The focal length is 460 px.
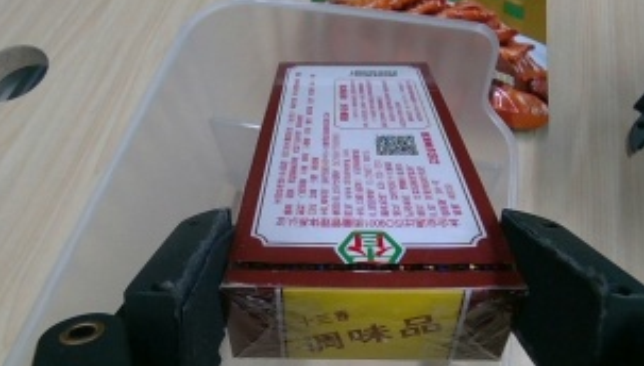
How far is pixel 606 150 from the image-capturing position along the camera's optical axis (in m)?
0.262

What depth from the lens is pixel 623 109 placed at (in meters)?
0.276

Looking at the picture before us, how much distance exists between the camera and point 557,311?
0.248 ft

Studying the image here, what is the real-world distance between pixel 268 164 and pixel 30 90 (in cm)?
26.4

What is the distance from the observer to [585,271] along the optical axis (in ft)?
0.233

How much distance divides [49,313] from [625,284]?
146 millimetres

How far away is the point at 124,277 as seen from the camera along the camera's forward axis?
0.553 ft

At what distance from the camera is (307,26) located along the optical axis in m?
0.196

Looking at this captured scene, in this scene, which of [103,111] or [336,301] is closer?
[336,301]

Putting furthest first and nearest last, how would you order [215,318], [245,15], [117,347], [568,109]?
1. [568,109]
2. [245,15]
3. [215,318]
4. [117,347]

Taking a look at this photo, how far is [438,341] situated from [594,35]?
30.0 cm

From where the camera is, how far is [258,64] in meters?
0.215

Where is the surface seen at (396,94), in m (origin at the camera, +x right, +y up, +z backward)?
(0.027, 0.032, -0.170)

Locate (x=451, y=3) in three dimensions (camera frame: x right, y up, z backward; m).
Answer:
(0.086, 0.119, -0.314)

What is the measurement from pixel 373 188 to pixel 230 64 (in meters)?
0.128

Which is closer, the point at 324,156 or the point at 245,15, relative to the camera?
the point at 324,156

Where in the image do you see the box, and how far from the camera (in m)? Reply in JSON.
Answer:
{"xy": [370, 207], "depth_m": 0.098}

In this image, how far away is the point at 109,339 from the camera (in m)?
0.064
